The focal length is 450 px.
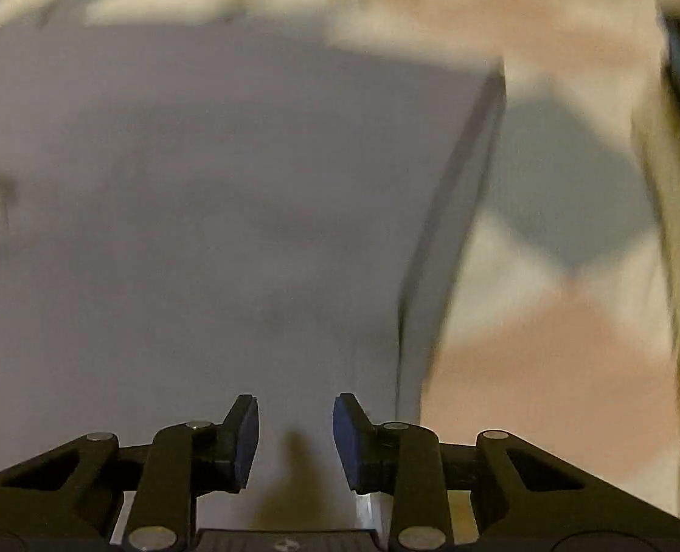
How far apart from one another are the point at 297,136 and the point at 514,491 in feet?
0.806

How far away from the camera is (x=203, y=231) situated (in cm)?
24.7

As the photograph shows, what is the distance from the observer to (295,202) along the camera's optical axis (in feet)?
0.831

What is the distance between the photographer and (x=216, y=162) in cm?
26.7

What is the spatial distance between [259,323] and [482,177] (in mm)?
152

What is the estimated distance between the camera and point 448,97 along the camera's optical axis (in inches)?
10.93

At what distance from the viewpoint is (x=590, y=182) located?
25.4cm

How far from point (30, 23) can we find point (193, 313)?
45.2 cm

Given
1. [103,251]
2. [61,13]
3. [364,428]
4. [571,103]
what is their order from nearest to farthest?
[364,428], [103,251], [571,103], [61,13]

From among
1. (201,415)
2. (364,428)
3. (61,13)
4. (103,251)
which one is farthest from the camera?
(61,13)

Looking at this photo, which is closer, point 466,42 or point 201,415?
point 201,415

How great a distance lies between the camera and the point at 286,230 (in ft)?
0.808

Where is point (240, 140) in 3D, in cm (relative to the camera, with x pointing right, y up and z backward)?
(-6.1, 8.6, -27.4)

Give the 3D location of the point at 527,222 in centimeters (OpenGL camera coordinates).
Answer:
(10.8, 3.1, -24.5)

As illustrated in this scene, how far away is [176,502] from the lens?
0.062 m

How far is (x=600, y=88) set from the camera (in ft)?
0.939

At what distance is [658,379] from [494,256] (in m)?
0.127

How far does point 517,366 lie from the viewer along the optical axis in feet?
0.744

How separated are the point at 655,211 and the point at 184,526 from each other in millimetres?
316

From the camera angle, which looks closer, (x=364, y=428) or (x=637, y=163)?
(x=364, y=428)

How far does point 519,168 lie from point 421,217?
72mm

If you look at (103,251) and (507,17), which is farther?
(507,17)

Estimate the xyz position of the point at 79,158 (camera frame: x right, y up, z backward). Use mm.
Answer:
(-177, 85, -272)
